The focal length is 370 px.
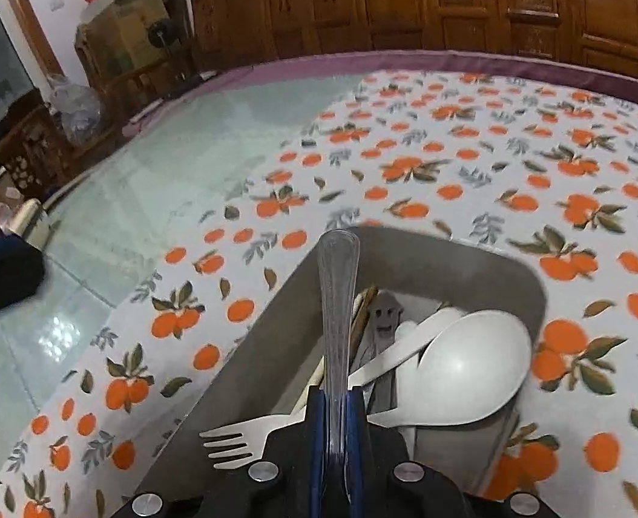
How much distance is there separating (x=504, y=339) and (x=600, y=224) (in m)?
0.163

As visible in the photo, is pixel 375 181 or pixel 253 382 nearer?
pixel 253 382

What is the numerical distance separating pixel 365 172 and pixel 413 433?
0.815 ft

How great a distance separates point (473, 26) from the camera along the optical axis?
3.016 feet

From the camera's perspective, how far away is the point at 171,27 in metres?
1.378

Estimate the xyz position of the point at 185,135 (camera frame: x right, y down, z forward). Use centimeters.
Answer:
(-24.4, -23.2, 63.0)

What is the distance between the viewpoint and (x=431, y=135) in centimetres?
36.9

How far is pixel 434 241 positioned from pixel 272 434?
0.432 ft

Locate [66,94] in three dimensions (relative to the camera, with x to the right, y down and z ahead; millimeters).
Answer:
(-1209, -836, 1367)

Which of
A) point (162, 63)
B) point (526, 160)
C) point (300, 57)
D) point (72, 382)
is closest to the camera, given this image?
point (72, 382)

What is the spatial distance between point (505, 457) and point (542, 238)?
0.517 ft

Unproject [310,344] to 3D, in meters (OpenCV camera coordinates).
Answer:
(-0.005, 0.050, 0.216)

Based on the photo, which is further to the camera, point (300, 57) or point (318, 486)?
point (300, 57)

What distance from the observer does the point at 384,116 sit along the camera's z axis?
1.418 feet

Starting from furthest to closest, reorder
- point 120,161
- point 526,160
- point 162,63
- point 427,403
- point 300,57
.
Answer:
point 162,63 > point 300,57 > point 120,161 > point 526,160 > point 427,403

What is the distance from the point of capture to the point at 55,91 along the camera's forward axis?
4.319 ft

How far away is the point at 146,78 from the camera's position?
4.843ft

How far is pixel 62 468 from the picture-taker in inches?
7.80

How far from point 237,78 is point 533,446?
1519 mm

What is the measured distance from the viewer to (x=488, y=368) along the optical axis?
0.149 metres

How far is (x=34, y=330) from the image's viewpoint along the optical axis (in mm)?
348

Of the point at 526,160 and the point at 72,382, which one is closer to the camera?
the point at 72,382

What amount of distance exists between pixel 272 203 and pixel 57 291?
304 millimetres
